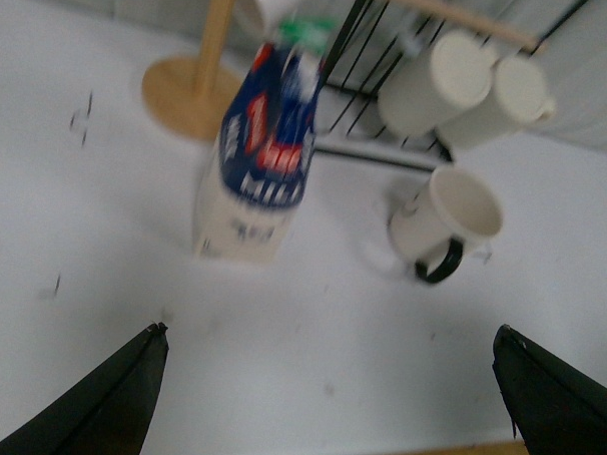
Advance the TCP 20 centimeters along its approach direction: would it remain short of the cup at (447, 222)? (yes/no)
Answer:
yes
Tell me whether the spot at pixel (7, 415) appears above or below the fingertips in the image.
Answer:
below
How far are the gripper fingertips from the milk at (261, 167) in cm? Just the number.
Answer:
15.9
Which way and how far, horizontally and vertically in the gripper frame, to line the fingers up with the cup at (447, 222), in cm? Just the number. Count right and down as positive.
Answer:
[14.5, 10.4]
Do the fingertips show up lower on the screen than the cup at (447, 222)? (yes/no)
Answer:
yes
